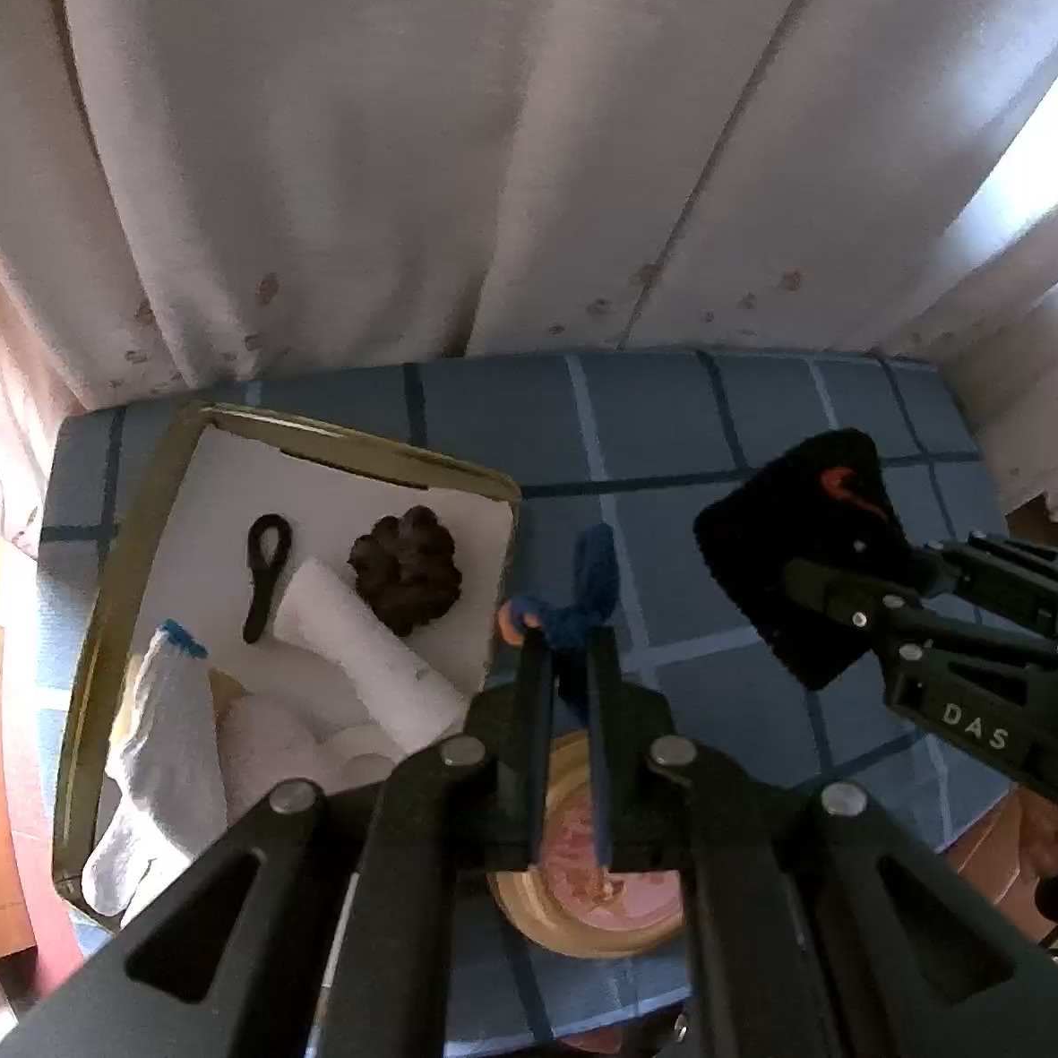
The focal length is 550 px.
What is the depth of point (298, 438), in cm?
26.9
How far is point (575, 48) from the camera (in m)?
0.150
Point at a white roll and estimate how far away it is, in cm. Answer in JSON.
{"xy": [364, 649], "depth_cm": 22.4}
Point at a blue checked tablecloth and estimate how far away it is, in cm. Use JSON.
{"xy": [674, 429], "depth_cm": 35.4}
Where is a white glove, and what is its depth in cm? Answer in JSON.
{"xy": [159, 754], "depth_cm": 14.5}
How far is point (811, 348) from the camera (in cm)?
41.8
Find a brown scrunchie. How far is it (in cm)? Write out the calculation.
Position in the image: (407, 568)
Edge pixels: (374, 523), (444, 616)
Size in pixels = sqrt((444 - 374)**2 + (616 - 523)**2) = 116 px
True size ~ 5.7 cm
Depth = focal length * true size / size in pixels = 550 * 5.7 / 116 = 27.0 cm
